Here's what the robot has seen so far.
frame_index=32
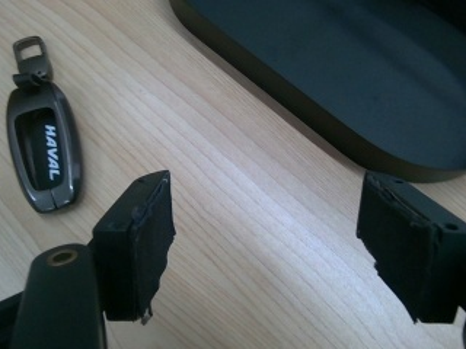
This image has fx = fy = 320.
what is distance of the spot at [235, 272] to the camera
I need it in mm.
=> Around 189 mm.
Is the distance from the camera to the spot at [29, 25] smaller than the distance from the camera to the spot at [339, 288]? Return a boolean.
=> False
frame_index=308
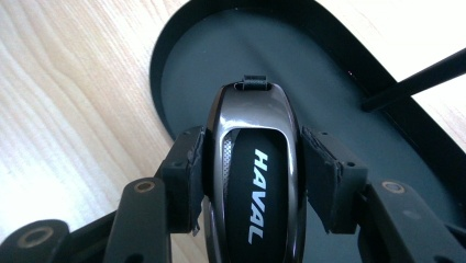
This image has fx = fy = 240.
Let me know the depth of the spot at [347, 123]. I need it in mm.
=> Depth: 194 mm.
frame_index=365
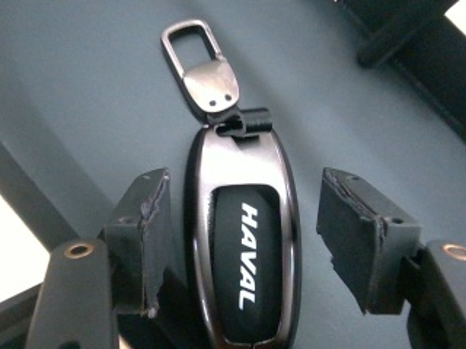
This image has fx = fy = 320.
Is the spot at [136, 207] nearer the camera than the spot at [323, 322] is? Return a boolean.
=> True
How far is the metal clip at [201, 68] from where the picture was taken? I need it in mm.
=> Maybe 130 mm.
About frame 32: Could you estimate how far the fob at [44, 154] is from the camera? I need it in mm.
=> 195 mm or so.
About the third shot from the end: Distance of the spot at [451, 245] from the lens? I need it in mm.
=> About 65 mm from the camera.
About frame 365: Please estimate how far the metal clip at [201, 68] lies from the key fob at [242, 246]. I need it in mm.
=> They're about 73 mm apart.
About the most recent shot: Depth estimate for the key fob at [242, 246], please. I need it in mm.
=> Roughly 108 mm.
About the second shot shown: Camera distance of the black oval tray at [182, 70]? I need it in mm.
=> 197 mm from the camera.
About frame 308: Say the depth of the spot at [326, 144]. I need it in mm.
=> Roughly 80 mm.
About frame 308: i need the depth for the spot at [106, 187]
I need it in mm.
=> It's about 178 mm away.
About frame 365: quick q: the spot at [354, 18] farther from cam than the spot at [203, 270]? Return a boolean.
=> True
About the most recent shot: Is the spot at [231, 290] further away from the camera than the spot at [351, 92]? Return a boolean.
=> False
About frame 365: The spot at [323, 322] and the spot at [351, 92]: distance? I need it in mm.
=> They're about 96 mm apart.
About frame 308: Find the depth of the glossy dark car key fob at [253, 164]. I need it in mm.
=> Depth: 83 mm.
